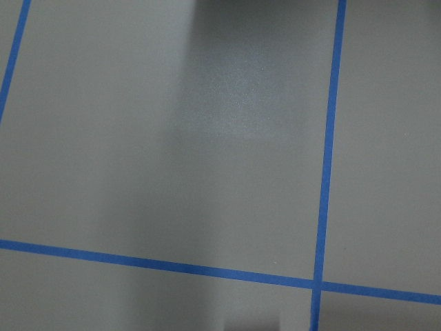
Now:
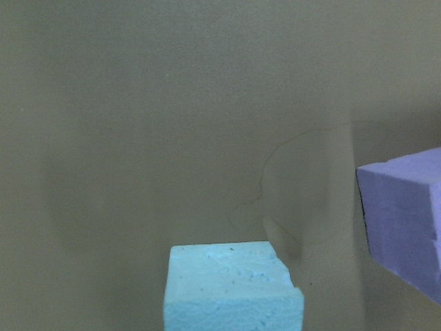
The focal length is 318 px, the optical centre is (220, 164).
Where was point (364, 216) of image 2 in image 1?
out of view
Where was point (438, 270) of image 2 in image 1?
out of view
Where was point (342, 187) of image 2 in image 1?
out of view
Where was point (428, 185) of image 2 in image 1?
out of view
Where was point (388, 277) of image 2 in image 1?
out of view
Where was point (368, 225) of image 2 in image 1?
out of view
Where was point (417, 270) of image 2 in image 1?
out of view
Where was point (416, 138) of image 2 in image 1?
out of view
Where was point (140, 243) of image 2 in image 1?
out of view
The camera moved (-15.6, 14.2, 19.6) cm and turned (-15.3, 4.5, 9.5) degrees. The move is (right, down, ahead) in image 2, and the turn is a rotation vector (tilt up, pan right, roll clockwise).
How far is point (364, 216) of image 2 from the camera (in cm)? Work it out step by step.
Same point in image 1: out of view, so can't triangulate
Estimated depth ~ 19.6 cm
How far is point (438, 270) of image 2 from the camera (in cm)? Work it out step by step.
Same point in image 1: out of view, so can't triangulate
Estimated depth ~ 14.0 cm
